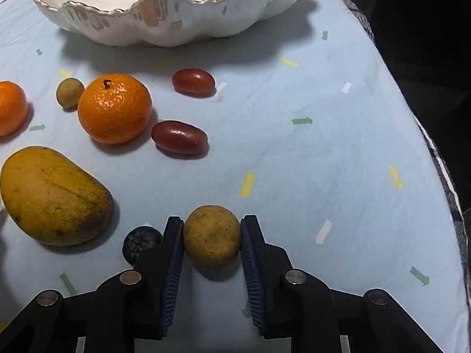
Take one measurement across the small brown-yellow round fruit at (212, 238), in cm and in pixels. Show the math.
Actual size ≈ 2.7 cm
Opposite edges: (212, 204), (212, 269)
Apparent size = 269 - 204 = 65 px
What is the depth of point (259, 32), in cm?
23.3
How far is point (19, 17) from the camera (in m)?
0.290
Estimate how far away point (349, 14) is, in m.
0.244
